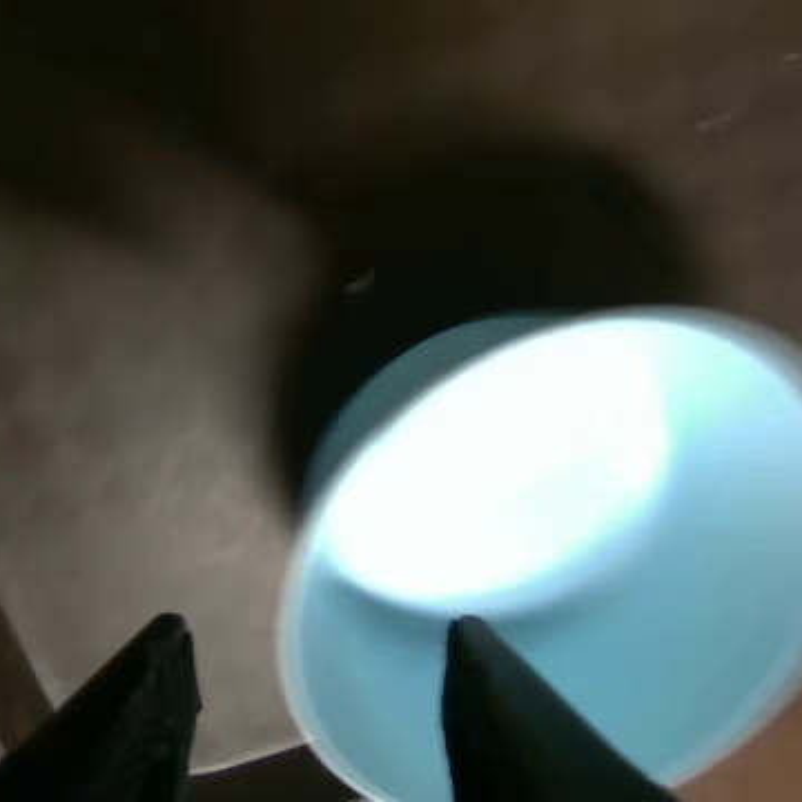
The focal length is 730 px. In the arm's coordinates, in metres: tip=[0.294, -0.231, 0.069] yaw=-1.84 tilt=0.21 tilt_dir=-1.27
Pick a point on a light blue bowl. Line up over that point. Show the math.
Light blue bowl: pixel (676, 615)
Where the gripper would land: (244, 439)
Error right in the picture ~ 0.101 m
Error up in the picture ~ -0.043 m
Picture right, in the arm's axes = (cos(yaw), sin(yaw)) = (cos(-1.84), sin(-1.84)) = (-0.266, -0.964)
Picture up, in the arm's axes = (-sin(yaw), cos(yaw)) = (0.964, -0.266)
Move = error right * picture right + error up * picture up = 0.101 * (-0.266, -0.964) + (-0.043) * (0.964, -0.266) = (-0.068, -0.086) m
New position = tip + move = (0.294, -0.231) + (-0.068, -0.086) = (0.226, -0.317) m
Distance to move = sqrt((-0.068)**2 + (-0.086)**2) = 0.110 m
Lined up already (within 0.02 m)? 0.110 >= 0.02, so no
